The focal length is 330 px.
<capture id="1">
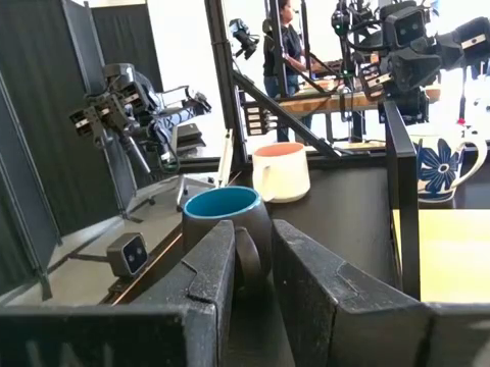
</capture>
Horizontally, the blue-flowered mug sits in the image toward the right.
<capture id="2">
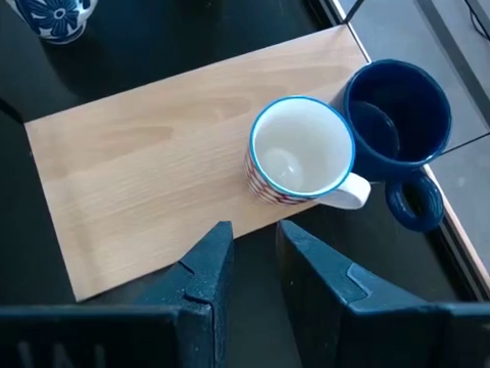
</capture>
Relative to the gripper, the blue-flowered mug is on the left.
